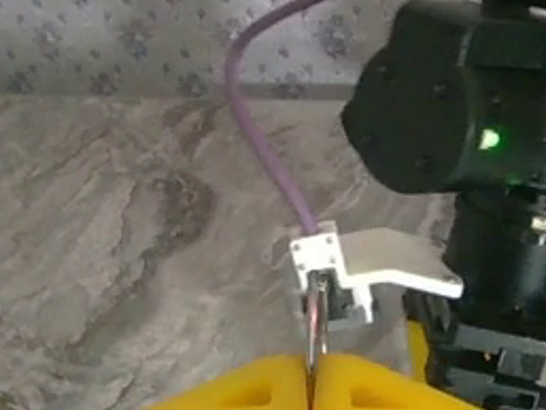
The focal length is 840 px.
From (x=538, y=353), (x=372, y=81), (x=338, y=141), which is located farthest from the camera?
(x=338, y=141)

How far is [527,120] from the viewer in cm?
29.2

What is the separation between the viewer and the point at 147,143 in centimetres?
78.2

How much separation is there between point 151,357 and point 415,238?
22.9 centimetres

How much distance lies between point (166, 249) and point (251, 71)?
12.71 inches

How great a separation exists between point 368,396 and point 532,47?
0.229 metres

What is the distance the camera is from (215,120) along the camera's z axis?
0.802 m

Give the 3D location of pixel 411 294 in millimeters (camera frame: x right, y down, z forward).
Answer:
(69, 43, 421)

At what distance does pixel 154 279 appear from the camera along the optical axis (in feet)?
2.023

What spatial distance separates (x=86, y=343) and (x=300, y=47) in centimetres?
42.0

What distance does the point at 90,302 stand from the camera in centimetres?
60.5

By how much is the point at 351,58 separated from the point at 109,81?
29.9cm

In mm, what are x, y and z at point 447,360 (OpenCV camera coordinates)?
(70, 61, 342)

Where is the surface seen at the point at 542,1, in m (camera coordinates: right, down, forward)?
(0.111, -0.083, 0.331)

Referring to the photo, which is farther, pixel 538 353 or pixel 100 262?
pixel 100 262

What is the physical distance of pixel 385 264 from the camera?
14.51 inches

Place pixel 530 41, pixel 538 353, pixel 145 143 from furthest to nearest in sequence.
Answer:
pixel 145 143 > pixel 538 353 > pixel 530 41

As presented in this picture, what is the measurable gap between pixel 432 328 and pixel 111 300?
0.303 m

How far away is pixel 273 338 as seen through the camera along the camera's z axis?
547 mm

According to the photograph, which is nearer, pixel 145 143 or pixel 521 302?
pixel 521 302

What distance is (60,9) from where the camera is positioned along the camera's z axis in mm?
938

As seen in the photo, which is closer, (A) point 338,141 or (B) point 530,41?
(B) point 530,41

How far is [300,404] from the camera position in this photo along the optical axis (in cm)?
8.1
